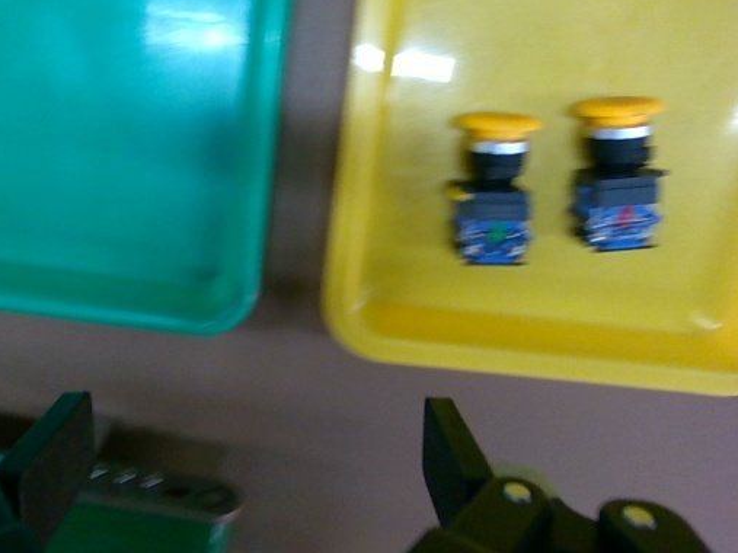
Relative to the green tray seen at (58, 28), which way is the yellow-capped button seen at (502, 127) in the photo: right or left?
Right.
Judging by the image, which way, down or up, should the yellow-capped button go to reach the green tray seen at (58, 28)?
Up.
